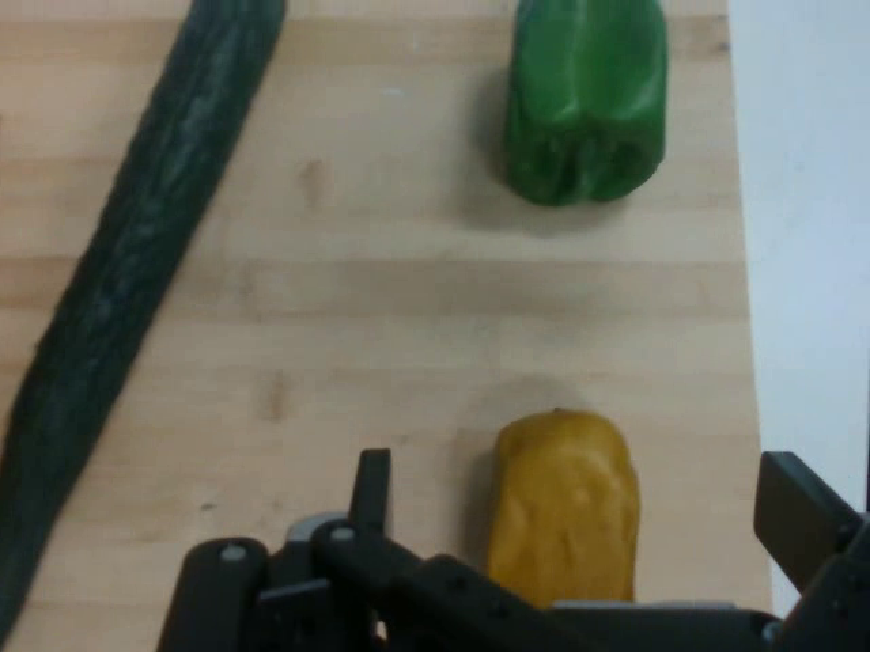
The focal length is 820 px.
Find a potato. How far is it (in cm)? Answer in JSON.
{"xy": [567, 501], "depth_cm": 27.3}
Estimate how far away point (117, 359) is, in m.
0.324
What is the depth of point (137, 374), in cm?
34.5
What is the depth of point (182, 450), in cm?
33.6
